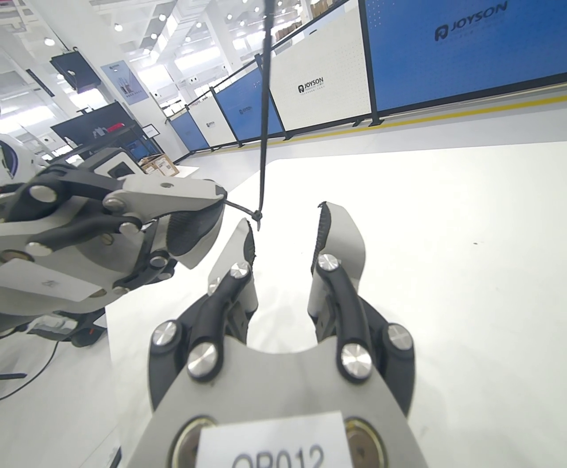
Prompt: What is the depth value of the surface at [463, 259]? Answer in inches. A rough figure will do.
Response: In this image, the depth of the surface at [463, 259] is roughly 8 in.

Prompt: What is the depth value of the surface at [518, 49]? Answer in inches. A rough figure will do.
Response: In this image, the depth of the surface at [518, 49] is roughly 54 in.

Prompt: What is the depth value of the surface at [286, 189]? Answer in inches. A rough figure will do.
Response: In this image, the depth of the surface at [286, 189] is roughly 19 in.

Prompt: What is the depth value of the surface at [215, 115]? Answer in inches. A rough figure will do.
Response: In this image, the depth of the surface at [215, 115] is roughly 139 in.

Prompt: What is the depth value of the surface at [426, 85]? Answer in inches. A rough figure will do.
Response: In this image, the depth of the surface at [426, 85] is roughly 71 in.

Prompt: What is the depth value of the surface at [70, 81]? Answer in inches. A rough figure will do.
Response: In this image, the depth of the surface at [70, 81] is roughly 141 in.

